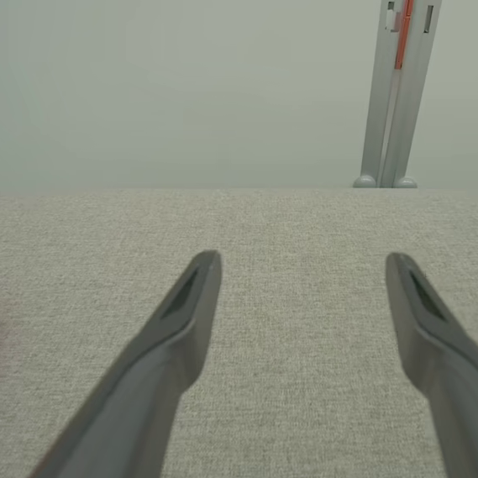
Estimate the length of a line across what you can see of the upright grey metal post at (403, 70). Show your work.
Real size: about 7.8 cm
Opposite edges: (374, 67), (426, 74)
Size in the image = sqrt((426 - 374)^2 + (74 - 67)^2) = 52 px
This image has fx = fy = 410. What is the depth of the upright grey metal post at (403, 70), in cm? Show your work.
Depth = focal length * real size / size in the image = 410 * 7.8 / 52 = 61.5 cm
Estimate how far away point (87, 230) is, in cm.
31.1
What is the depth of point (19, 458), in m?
0.169
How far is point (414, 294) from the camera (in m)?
0.090
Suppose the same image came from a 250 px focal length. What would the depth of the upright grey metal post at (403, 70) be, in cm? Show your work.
Depth = focal length * real size / size in the image = 250 * 7.8 / 52 = 37.5 cm
